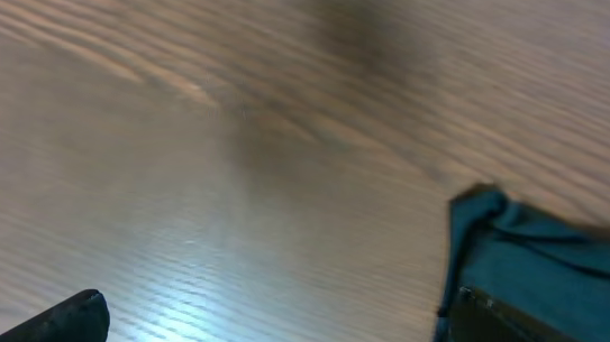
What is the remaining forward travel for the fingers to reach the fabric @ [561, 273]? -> 14.9 centimetres more.
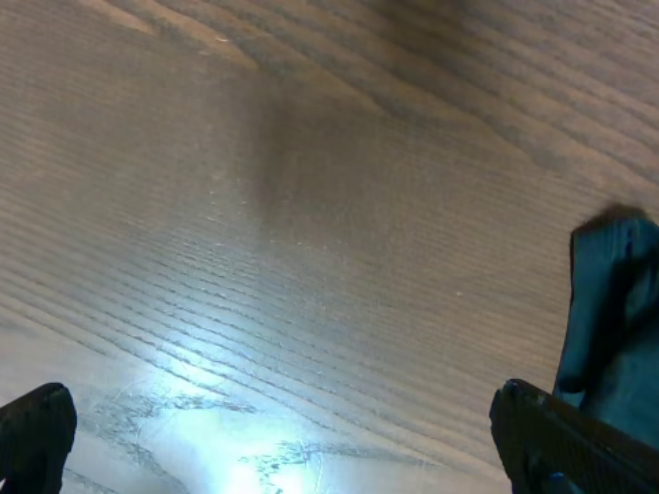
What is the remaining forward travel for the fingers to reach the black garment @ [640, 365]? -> 12.6 centimetres more.
